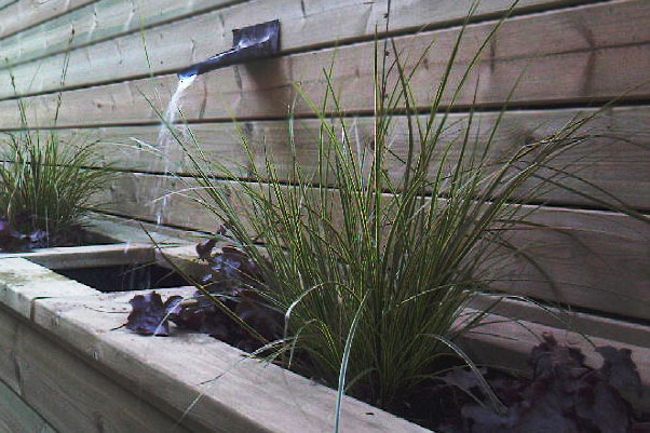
The longest measurement of the falling water stream near (167, 144) is around 0.31 m.
The real-world distance between the dark red foliage near (226, 301) and the falling water stream near (167, 144) is approximately 0.83 m.
From the camera's viewpoint, the farther of the falling water stream near (167, 144) and the ornamental grass clump near (386, 215) is the falling water stream.
